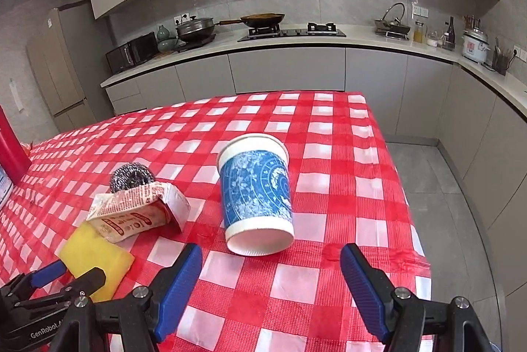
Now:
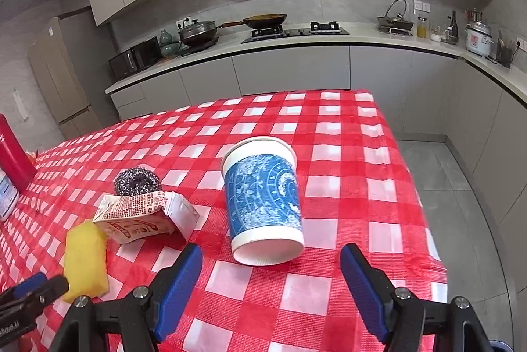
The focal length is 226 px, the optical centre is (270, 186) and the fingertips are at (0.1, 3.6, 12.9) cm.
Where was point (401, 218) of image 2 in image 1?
[387, 215]
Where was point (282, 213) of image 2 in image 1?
[274, 205]
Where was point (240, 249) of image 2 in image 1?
[233, 239]
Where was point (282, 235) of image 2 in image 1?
[273, 225]
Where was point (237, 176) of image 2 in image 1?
[232, 170]
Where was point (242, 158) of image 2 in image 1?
[237, 153]
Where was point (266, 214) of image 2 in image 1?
[259, 205]
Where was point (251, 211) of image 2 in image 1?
[245, 202]
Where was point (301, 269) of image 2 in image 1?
[290, 259]
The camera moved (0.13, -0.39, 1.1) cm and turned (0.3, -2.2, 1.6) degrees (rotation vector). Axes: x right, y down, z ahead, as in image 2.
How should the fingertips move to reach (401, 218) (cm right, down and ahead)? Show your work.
In image 1: (387, 215)
Lens distortion: too large to triangulate
Depth by eye: about 18.5 cm
Right of the camera: about 12.3 cm
Down from the camera: about 3.0 cm
From the fingertips = (right, down, depth) - fingertips = (12.3, 3.0, 18.5) - (0.1, 3.6, 12.9) = (12.2, -0.6, 5.6) cm
Between the fingers? no
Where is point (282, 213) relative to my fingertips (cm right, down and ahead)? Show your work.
In image 1: (274, 205)
Lens distortion: small
Without the rotation = (274, 205) rotated by (-0.3, 2.2, -1.6) degrees = (283, 206)
Parallax in y = 206 - 213 = -7 px, too small to triangulate
Depth by eye: about 15.3 cm
Right of the camera = (x - centre x) * depth / focal length = (282 - 270) * 15.3 / 226 = 0.8 cm
Down from the camera = (y - centre y) * depth / focal length = (213 - 186) * 15.3 / 226 = 1.8 cm
From the fingertips = (right, down, depth) - fingertips = (0.8, 1.8, 15.3) - (0.1, 3.6, 12.9) = (0.7, -1.8, 2.4) cm
Between the fingers? no
